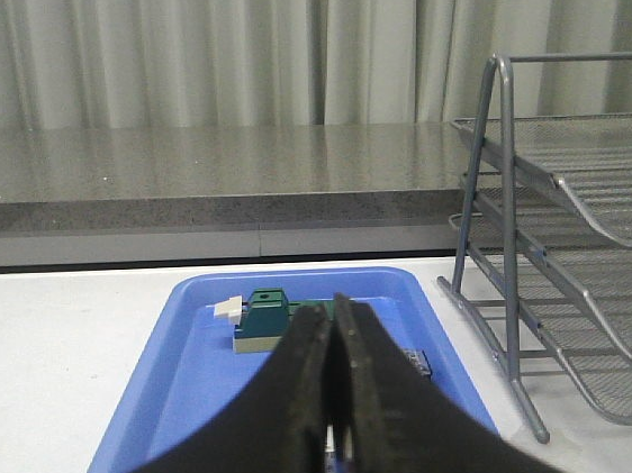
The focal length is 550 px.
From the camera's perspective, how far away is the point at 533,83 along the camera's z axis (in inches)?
48.06

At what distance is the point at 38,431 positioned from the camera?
0.44 metres

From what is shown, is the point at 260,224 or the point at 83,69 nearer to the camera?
the point at 260,224

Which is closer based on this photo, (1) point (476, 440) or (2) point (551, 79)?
(1) point (476, 440)

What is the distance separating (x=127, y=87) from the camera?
120.7 cm

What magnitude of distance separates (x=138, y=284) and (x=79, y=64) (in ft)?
2.44

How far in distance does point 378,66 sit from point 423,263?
2.039 feet

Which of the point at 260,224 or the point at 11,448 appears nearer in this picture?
the point at 11,448

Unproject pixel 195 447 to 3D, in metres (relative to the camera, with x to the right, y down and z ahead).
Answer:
(-0.015, 0.026, 0.069)

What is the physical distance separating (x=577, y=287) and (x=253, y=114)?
96.9 cm

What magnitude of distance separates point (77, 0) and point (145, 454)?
3.517ft

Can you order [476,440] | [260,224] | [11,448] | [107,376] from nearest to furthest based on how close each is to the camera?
[476,440] → [11,448] → [107,376] → [260,224]

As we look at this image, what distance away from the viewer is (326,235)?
73.8 cm

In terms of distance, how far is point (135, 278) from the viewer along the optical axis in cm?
70.8

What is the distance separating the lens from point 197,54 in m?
1.18

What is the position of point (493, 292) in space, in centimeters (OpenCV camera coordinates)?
(19.8, 6.3, 61.7)

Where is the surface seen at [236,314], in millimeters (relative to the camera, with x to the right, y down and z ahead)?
(-73, 72, 517)

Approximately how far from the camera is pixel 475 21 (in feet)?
3.88

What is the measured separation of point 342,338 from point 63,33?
1286 millimetres

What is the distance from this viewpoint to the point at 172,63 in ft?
3.84

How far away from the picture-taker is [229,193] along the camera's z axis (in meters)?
0.72

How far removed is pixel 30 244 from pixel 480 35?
984mm

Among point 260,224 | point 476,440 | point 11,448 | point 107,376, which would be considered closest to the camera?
point 476,440
